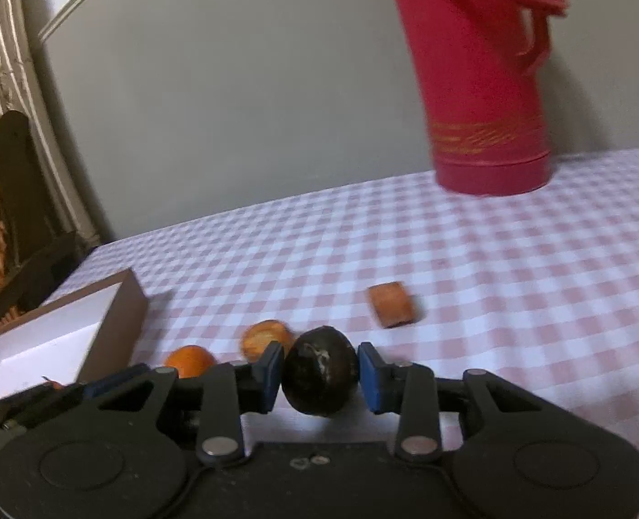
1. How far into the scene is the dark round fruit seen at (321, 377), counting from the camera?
About 12.2 cm.
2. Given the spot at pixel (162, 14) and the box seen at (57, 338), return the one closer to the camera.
The box seen at (57, 338) sits closer.
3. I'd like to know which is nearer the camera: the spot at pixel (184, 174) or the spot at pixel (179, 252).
That would be the spot at pixel (179, 252).
